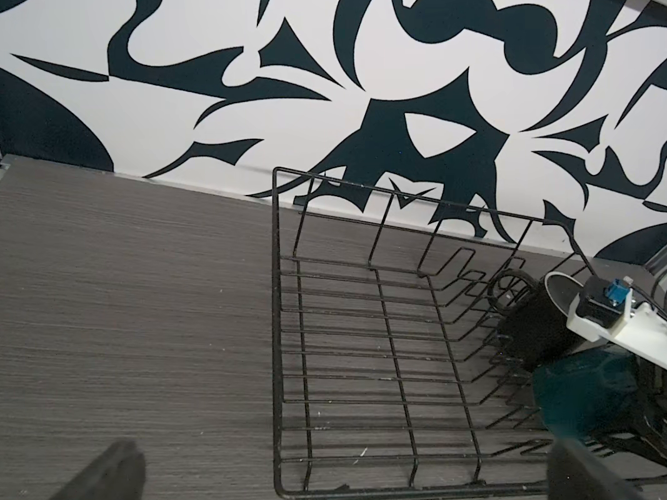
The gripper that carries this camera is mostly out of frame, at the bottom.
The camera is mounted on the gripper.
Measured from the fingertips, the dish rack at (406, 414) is 15.6 inches away.
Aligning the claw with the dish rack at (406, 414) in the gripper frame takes 3.0 inches to the right and 11.3 inches down.
